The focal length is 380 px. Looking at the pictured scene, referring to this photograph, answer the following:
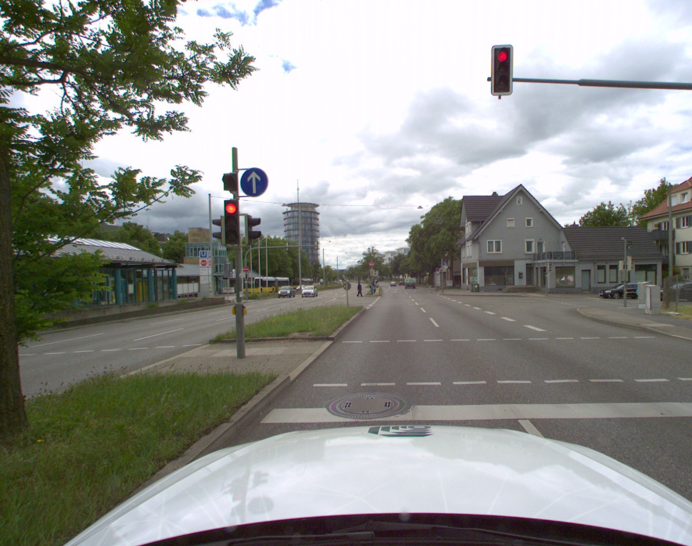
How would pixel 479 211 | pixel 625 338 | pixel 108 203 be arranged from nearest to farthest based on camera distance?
pixel 108 203 < pixel 625 338 < pixel 479 211

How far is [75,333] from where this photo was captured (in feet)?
55.4

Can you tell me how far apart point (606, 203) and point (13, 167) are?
57144mm

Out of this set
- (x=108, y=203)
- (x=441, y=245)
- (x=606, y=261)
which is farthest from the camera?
(x=441, y=245)

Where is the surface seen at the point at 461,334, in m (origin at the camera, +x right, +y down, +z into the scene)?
(3.27, 1.72, 10.35)

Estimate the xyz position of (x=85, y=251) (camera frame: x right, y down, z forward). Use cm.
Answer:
(-247, -20, 409)

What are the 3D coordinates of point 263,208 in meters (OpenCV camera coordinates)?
(-1.60, -1.29, 8.13)

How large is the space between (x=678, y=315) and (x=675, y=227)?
38.1 meters

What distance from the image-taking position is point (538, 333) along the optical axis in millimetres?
10413

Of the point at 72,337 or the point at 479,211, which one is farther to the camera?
the point at 479,211

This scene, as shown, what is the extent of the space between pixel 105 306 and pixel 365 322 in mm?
16122

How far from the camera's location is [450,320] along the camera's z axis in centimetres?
1421

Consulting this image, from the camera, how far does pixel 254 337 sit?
10362 mm

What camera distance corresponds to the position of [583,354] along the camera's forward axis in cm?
724

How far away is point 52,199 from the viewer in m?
3.92

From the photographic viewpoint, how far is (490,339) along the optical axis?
9.58m

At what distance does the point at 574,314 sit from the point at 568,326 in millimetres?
5106

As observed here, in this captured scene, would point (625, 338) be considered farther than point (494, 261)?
No

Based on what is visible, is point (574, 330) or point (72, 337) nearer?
point (574, 330)

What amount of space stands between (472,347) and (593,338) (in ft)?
11.8

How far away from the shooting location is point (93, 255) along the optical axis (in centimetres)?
412

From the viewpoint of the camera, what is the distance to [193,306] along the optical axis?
30061 mm

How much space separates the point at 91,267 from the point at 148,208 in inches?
28.7
